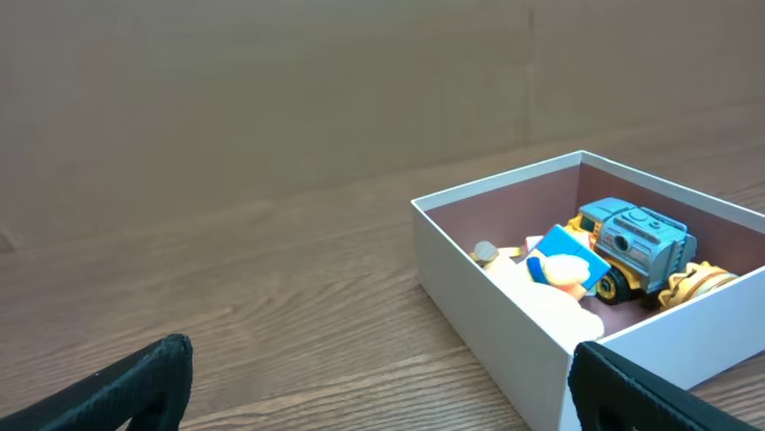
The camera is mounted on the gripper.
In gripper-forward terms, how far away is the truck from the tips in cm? 17.6 centimeters.
